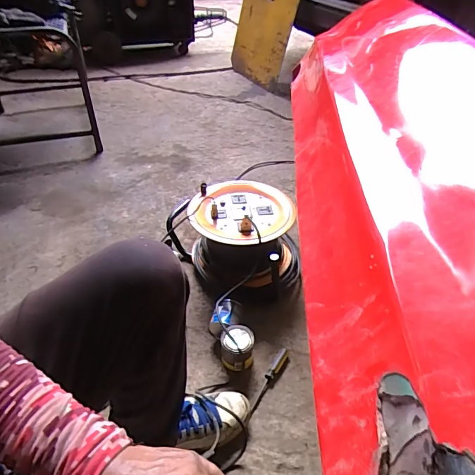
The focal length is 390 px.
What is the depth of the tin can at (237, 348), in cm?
88.8
